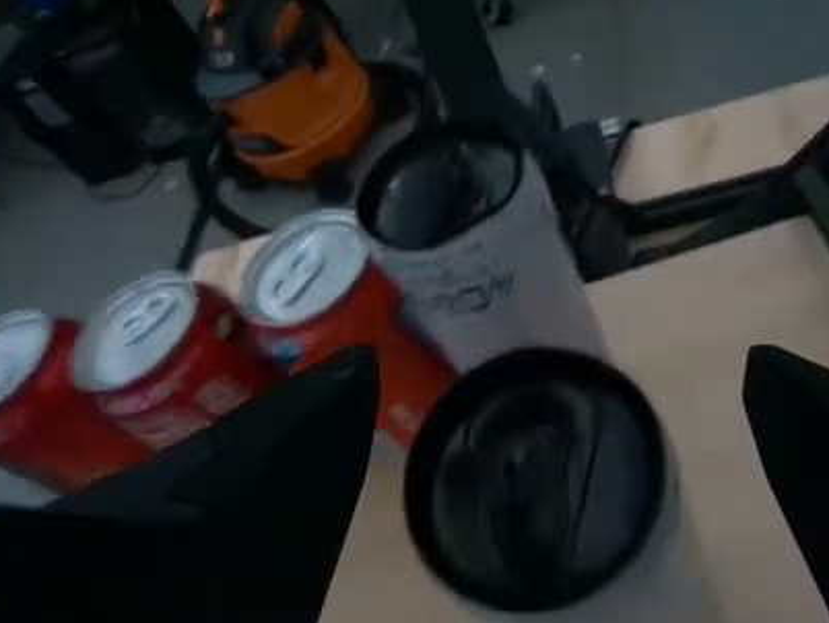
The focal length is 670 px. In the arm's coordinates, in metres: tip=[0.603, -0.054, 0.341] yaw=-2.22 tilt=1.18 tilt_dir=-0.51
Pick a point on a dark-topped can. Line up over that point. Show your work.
Dark-topped can: at (535, 485)
Going straight down, the gripper lands at: (622, 487)
Error right in the image ≈ -0.018 m
Error up in the image ≈ 0.002 m
Image right, in the arm's axes = (cos(yaw), sin(yaw)) = (cos(-2.22), sin(-2.22)) = (-0.605, -0.797)
Image up, in the arm's axes = (-sin(yaw), cos(yaw)) = (0.797, -0.605)
Move = error right · image right + error up · image up = -0.018 · (-0.605, -0.797) + 0.002 · (0.797, -0.605) = (0.012, 0.013) m
Target = tip + move = (0.603, -0.054) + (0.012, 0.013) = (0.615, -0.041) m
Length of the move = √(0.012² + 0.013²) = 0.018 m
Already lined up (within 0.02 m)? 0.018 < 0.02, so yes
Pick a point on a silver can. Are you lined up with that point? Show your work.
Silver can: at (462, 246)
Going straight down, the gripper lands at: (622, 487)
Error right in the image ≈ -0.033 m
Error up in the image ≈ 0.069 m
Image right, in the arm's axes = (cos(yaw), sin(yaw)) = (cos(-2.22), sin(-2.22)) = (-0.605, -0.797)
Image up, in the arm's axes = (-sin(yaw), cos(yaw)) = (0.797, -0.605)
Move = error right · image right + error up · image up = -0.033 · (-0.605, -0.797) + 0.069 · (0.797, -0.605) = (0.075, -0.015) m
Target = tip + move = (0.603, -0.054) + (0.075, -0.015) = (0.678, -0.069) m
Length of the move = √(0.075² + (-0.015)²) = 0.076 m
Lined up (within 0.02 m)? 0.076 ≥ 0.02, so no
